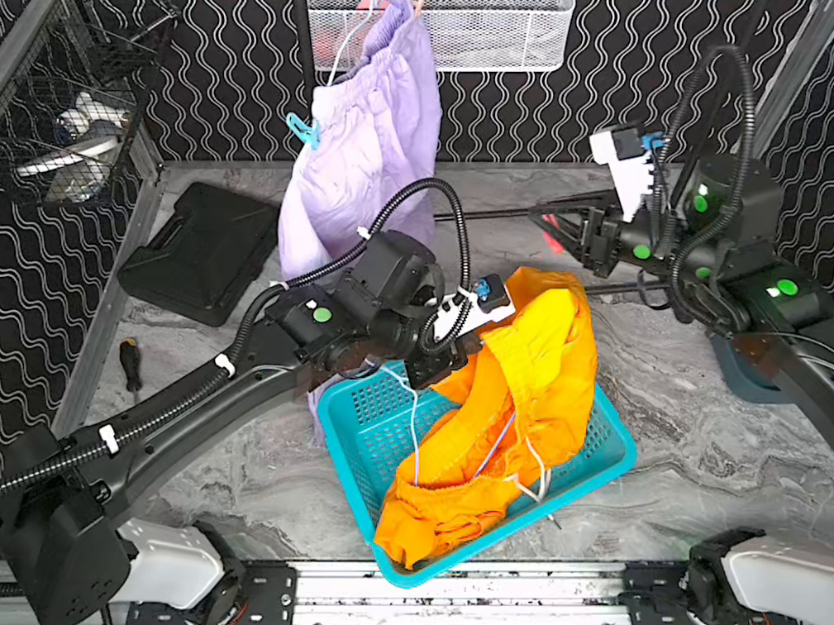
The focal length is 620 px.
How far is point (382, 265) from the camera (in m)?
0.57
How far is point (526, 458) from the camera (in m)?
0.78
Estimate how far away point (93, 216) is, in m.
1.07
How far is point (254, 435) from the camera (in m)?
0.90
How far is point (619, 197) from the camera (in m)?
0.59
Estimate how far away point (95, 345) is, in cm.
103.1
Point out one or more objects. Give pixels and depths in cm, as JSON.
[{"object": "black handled screwdriver", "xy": [130, 353], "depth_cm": 95.9}, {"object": "black wire basket", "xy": [61, 126], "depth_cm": 85.8}]
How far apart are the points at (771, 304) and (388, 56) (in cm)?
46.3
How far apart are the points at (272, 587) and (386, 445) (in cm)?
22.5
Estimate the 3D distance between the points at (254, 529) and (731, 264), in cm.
67.1
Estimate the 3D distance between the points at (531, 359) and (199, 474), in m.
0.49
